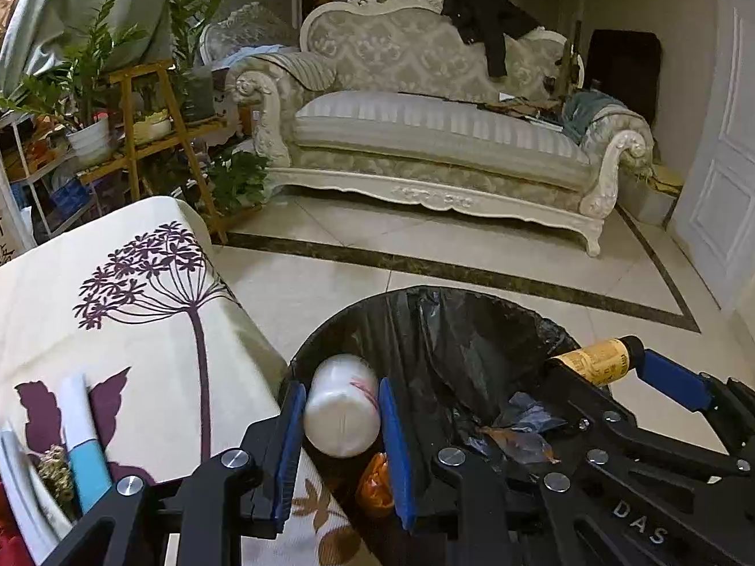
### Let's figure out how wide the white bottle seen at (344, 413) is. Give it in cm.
2.3cm

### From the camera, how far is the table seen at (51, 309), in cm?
20.4cm

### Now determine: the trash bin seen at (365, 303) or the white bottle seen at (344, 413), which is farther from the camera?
the trash bin

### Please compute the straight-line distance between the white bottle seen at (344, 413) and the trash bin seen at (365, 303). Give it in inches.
8.7in

